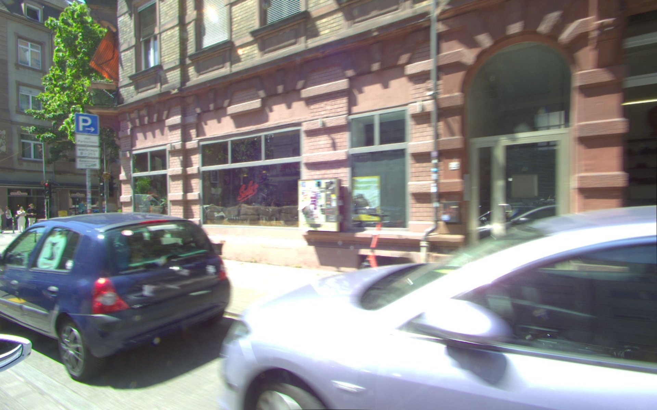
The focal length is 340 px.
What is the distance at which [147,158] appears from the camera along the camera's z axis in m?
11.8

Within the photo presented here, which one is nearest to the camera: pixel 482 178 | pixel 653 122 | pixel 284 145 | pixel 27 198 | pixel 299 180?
pixel 482 178

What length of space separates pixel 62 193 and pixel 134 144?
2361 centimetres

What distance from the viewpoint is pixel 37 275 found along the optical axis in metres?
3.39

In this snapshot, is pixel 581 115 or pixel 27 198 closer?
pixel 581 115

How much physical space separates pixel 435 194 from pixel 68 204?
33.2 metres

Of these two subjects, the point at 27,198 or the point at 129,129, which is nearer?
the point at 129,129

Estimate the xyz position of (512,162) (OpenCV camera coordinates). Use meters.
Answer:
(7.33, -1.89, 13.46)

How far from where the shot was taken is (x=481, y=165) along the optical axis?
5.69 m

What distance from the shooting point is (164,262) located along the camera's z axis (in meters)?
3.65

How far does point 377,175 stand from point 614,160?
7.00 metres

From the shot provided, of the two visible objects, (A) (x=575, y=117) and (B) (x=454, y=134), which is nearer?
(A) (x=575, y=117)

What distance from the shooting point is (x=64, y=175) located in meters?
28.4

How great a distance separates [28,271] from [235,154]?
485 inches

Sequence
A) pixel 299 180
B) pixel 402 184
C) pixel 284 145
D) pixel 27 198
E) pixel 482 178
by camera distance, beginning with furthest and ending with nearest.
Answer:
1. pixel 27 198
2. pixel 284 145
3. pixel 299 180
4. pixel 402 184
5. pixel 482 178

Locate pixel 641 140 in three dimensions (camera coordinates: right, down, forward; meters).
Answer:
(8.00, -1.74, 8.61)

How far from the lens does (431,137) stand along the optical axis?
5821 millimetres

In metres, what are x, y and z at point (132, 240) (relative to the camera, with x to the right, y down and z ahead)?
(-2.04, 0.29, 3.49)

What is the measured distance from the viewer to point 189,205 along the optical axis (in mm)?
9628

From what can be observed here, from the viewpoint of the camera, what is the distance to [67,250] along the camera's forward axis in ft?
10.7

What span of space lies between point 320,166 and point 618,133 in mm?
8031

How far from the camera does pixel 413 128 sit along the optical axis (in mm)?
6125

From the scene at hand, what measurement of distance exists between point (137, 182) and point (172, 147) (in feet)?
7.84
